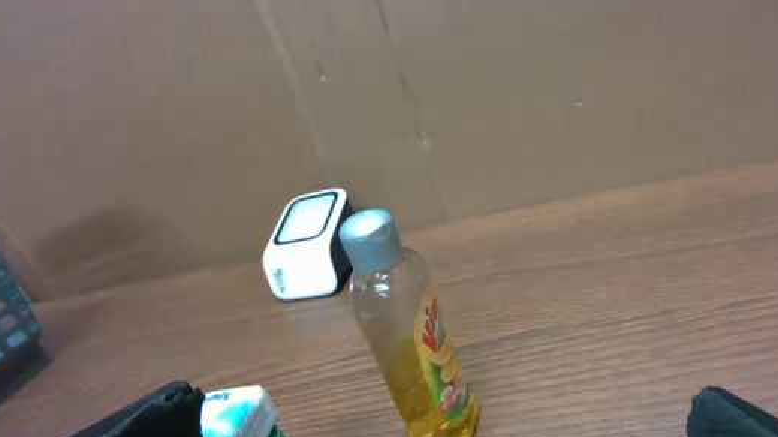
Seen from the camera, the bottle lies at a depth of 27 cm.
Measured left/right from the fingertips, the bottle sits 4 cm to the left.
